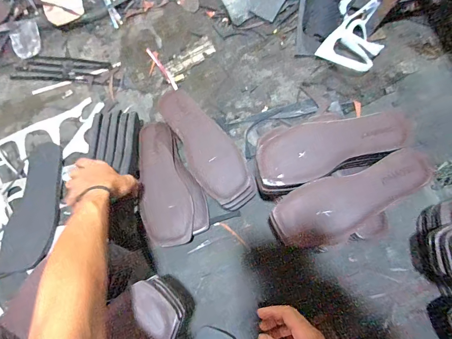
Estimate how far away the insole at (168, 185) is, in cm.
58.8
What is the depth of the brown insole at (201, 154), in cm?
58.8
